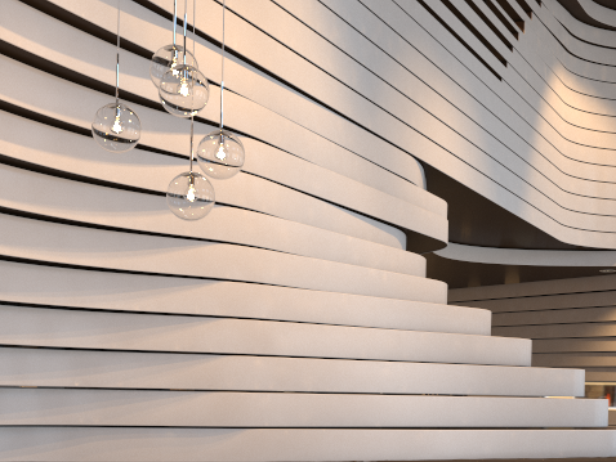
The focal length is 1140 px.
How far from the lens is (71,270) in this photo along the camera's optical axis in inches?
201

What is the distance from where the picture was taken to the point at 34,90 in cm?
459

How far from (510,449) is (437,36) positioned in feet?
11.2

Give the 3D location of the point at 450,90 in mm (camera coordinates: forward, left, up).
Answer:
(8723, -1049, 1015)

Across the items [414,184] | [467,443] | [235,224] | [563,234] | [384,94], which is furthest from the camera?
[563,234]

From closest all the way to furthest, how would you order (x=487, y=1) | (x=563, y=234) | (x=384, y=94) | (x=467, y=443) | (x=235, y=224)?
(x=235, y=224) → (x=467, y=443) → (x=384, y=94) → (x=487, y=1) → (x=563, y=234)

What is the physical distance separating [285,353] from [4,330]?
1.47 m

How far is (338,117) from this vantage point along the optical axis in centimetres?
681

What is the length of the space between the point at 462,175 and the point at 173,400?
13.7 feet

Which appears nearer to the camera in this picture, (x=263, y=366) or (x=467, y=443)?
(x=263, y=366)

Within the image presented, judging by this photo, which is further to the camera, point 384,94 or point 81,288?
point 384,94

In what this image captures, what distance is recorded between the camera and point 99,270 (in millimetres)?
5331

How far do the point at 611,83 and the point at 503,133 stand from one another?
339 centimetres

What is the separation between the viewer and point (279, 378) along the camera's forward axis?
5669 mm

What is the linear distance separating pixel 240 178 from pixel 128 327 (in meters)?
0.94

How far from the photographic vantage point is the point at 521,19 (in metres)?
10.9

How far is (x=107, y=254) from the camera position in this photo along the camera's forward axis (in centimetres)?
516

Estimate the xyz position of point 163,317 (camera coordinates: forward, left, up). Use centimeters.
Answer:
(539, 69, -41)

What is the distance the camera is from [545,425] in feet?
21.6

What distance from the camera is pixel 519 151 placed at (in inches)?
417

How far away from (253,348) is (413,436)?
102 centimetres

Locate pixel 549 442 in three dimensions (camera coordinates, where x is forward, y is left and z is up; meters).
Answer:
(6.41, -1.38, -1.20)

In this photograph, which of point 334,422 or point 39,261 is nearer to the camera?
point 39,261
